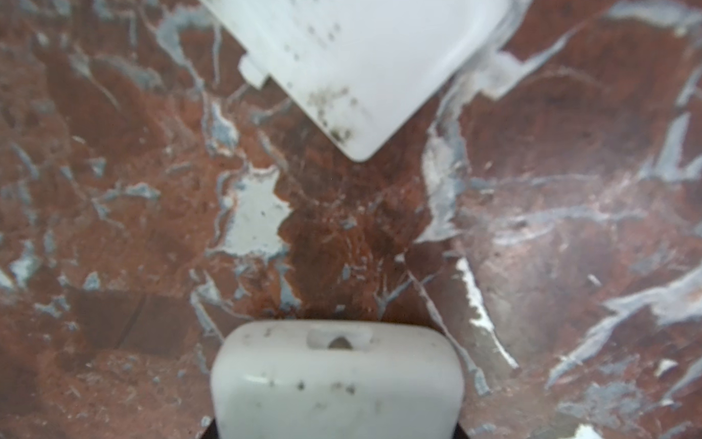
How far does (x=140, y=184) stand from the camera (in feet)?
0.237

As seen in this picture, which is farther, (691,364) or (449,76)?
(691,364)

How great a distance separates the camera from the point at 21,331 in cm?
9.1

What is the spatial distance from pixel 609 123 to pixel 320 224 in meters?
0.055

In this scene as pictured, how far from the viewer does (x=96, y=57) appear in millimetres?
64

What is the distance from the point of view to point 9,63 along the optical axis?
0.214 feet

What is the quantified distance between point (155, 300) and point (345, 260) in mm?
50

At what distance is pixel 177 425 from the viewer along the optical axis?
10.1 centimetres

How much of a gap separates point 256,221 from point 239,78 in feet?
0.087

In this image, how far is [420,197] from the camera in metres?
0.069

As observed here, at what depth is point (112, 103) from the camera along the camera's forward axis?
6.7 centimetres

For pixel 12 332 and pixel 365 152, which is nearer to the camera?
pixel 365 152

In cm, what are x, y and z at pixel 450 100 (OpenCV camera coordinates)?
(1.7, -1.9, 6.2)

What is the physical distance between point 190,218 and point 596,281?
8.7 cm

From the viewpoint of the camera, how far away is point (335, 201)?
7.1 centimetres

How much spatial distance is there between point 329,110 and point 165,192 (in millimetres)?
40

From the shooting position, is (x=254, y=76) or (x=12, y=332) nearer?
(x=254, y=76)

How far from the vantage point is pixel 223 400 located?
0.223 feet

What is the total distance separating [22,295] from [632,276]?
0.145 metres

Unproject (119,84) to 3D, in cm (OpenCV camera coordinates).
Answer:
(-4.4, -2.4, 6.5)

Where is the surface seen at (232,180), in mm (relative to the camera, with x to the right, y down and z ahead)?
(-24, -7, 71)
